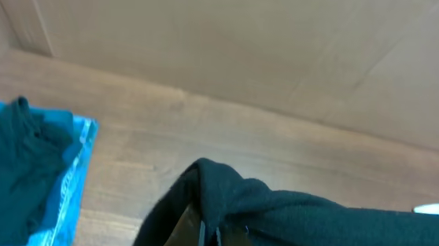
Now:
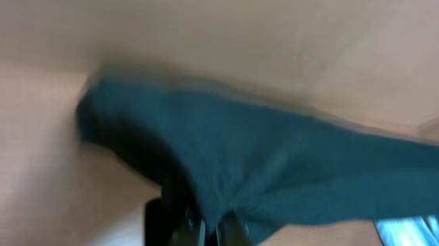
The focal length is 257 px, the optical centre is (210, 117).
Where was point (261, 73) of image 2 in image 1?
[302, 89]
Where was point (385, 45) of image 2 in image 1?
[412, 63]
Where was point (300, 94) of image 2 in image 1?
[342, 112]
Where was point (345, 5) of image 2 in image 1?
[361, 29]
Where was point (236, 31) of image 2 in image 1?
[277, 52]
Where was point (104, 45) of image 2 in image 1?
[187, 63]
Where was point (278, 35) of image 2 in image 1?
[311, 55]
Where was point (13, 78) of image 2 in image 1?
[130, 86]
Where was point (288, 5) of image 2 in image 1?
[314, 31]
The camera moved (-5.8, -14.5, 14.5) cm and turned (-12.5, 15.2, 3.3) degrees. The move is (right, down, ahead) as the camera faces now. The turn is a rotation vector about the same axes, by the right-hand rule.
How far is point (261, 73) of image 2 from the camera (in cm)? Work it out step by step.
In image 1: (302, 89)
Lens distortion: small
With the camera's turn undone = (302, 89) rotated by (12.5, -15.2, -3.3) degrees = (229, 30)
Parallax in y = 30 - 73 = -43 px
Pixels from centre = 30 - 117 = -87 px
Depth = (focal length * move down - pixels from centre * move ahead) / parallax = (257 * (-14.5) - (-87) * 14.5) / (-43) = (-3726.5 - (-1261.5)) / (-43) = -2465 / (-43) = 57.3 cm
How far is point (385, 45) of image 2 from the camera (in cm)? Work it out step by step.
In image 1: (412, 63)
Lens distortion: small
With the camera's turn undone = (412, 63) rotated by (12.5, -15.2, -3.3) degrees = (324, 5)
Parallax in x = 324 - 385 = -61 px
Pixels from centre = 324 - 210 = 114 px
Depth = (focal length * move right - pixels from centre * move ahead) / parallax = (257 * (-5.8) - 114 * 14.5) / (-61) = (-1490.6 - 1653) / (-61) = -3143.6 / (-61) = 51.5 cm
